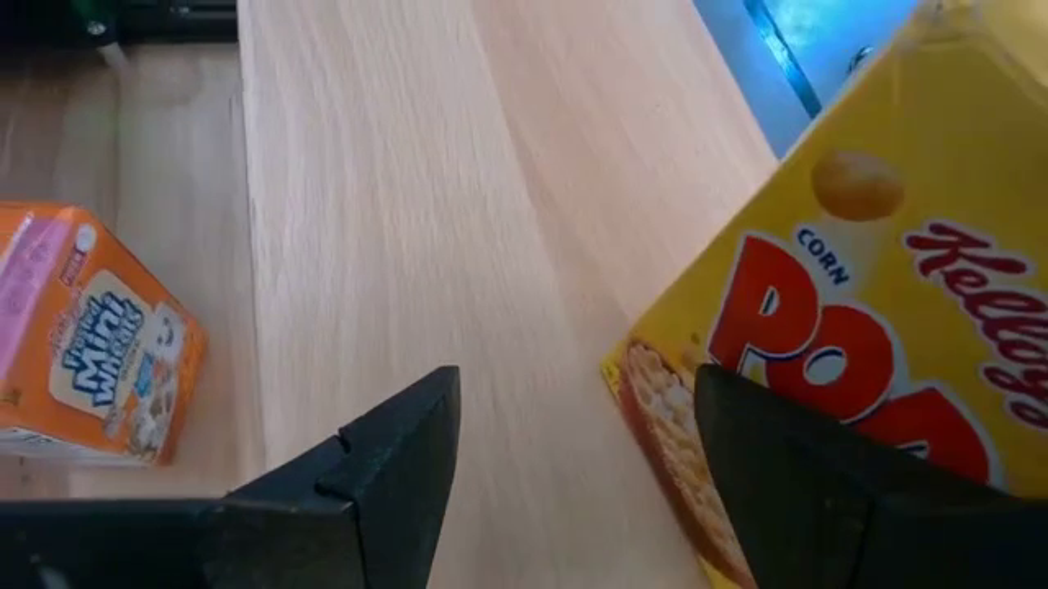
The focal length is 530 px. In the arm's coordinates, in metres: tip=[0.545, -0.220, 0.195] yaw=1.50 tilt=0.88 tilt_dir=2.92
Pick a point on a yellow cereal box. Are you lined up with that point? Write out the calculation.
Yellow cereal box: at (886, 311)
Spot straight below the gripper: (544, 441)
Error right in the picture ≈ 0.033 m
Error up in the picture ≈ -0.002 m
Picture right, in the arm's axes = (cos(yaw), sin(yaw)) = (cos(1.50), sin(1.50)) = (0.071, 0.997)
Picture up, in the arm's axes = (-sin(yaw), cos(yaw)) = (-0.997, 0.071)
Move = error right × picture right + error up × picture up = 0.033 × (0.071, 0.997) + (-0.002) × (-0.997, 0.071) = (0.004, 0.033) m
New position = tip + move = (0.545, -0.220) + (0.004, 0.033) = (0.549, -0.187) m
Distance to move = √(0.004² + 0.033²) = 0.033 m
Lined up (within 0.02 m)? 0.033 ≥ 0.02, so no
